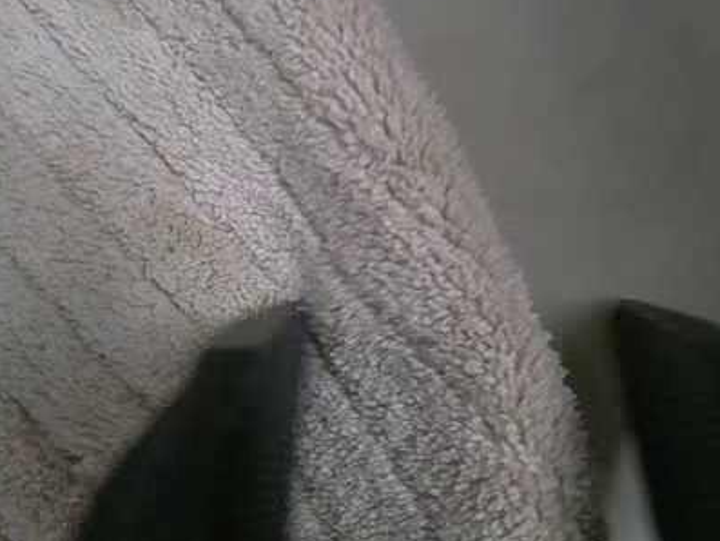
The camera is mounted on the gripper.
| distance from the spot at column 276, row 215 to the spot at column 708, row 17 (cm) | 7.0 |
| Distance (the spot at column 145, row 146, the spot at column 136, row 122) (cm) | 0.4 |
| Distance (the spot at column 599, row 469, the spot at column 209, row 251) (cm) | 5.8 |
| depth to the spot at column 599, row 469 (cm) | 8.9 |
| depth to the spot at column 136, row 122 (cm) | 10.0 |
